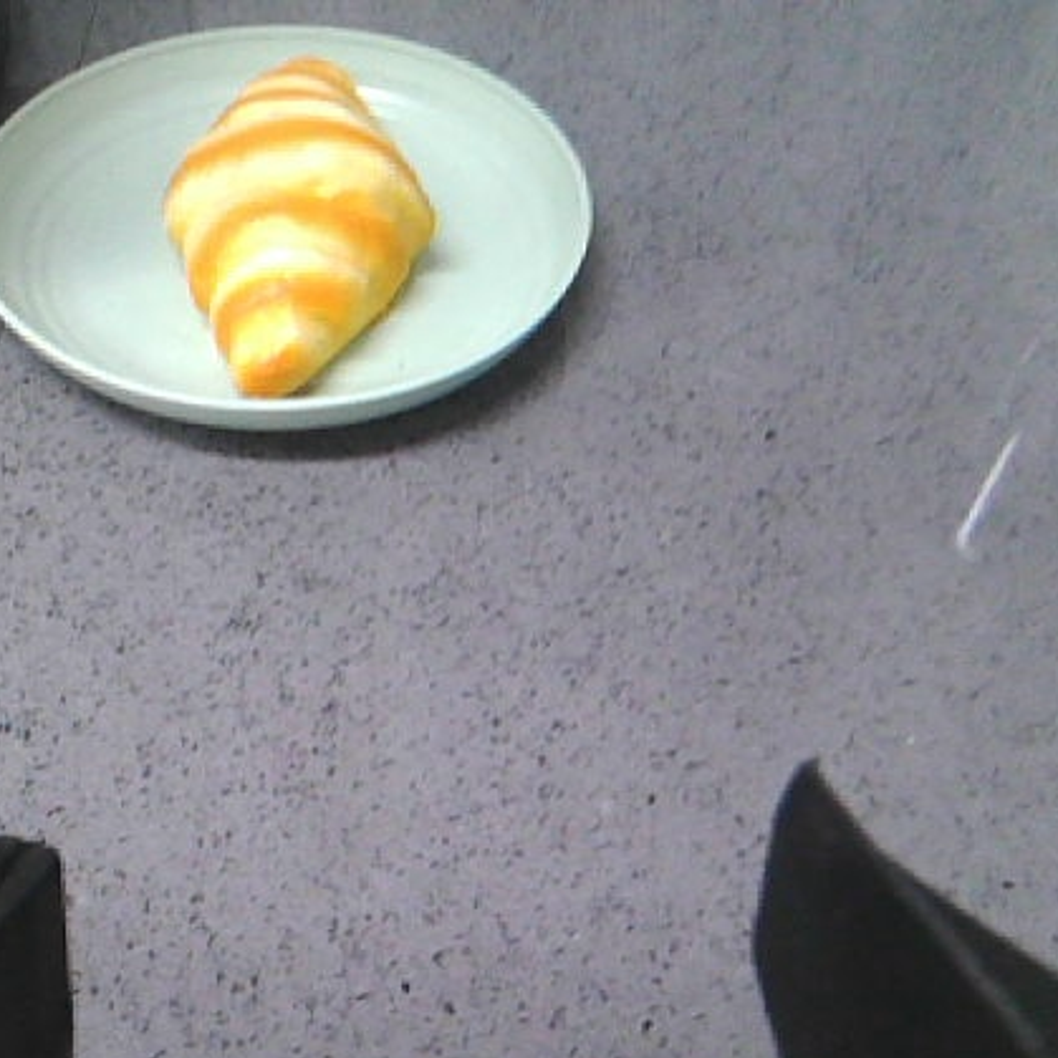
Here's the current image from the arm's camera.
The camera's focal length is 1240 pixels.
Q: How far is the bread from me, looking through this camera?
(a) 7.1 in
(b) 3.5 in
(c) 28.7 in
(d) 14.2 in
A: d
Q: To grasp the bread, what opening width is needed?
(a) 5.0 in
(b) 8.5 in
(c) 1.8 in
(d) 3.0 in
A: d
